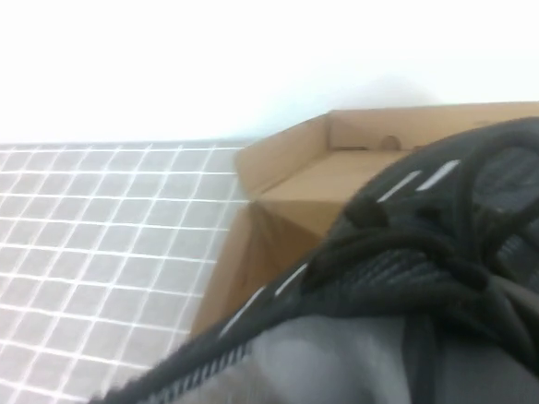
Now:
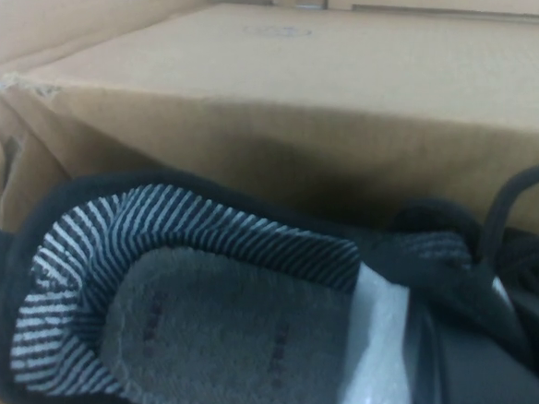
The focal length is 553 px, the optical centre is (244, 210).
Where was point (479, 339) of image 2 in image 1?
on the gripper
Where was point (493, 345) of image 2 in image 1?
on the gripper
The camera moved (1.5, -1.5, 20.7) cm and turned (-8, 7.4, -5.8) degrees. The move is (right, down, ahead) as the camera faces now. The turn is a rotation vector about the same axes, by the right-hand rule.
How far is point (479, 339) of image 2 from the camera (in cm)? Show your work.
Same point in image 1: it moves with the camera, so can't triangulate
Estimated depth: about 8.9 cm
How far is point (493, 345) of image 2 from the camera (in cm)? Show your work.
Same point in image 1: it moves with the camera, so can't triangulate
Estimated depth: about 8.7 cm
